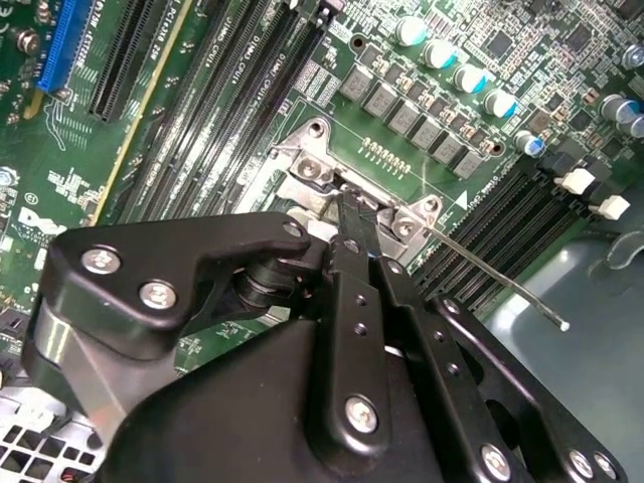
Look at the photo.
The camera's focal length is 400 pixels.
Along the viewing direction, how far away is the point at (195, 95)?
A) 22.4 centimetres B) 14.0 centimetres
B) 14.0 centimetres
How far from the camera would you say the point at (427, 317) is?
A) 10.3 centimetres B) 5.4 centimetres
A) 10.3 centimetres
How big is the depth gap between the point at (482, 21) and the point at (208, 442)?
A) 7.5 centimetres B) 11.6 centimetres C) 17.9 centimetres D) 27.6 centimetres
A) 7.5 centimetres
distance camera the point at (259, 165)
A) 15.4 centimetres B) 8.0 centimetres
A) 15.4 centimetres
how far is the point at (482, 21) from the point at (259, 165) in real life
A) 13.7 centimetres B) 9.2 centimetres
B) 9.2 centimetres
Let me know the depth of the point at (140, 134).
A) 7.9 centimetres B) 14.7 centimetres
B) 14.7 centimetres
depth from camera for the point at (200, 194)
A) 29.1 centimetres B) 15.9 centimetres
B) 15.9 centimetres
